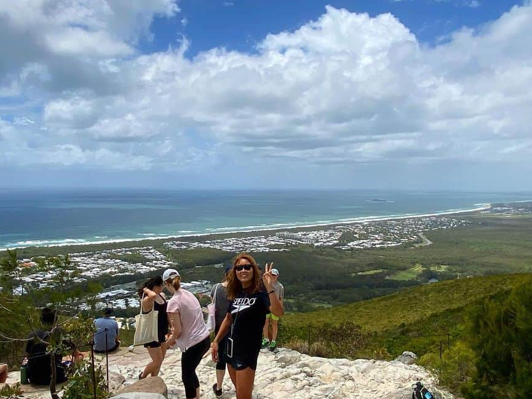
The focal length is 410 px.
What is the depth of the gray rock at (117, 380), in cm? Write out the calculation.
Endpoints: (112, 370), (112, 392)
Physical span ≈ 35.5 cm
Span in the image = 392 - 370 = 22 px
Distance = focal length * physical span / span in the image = 410 * 35.5 / 22 = 661.6 cm
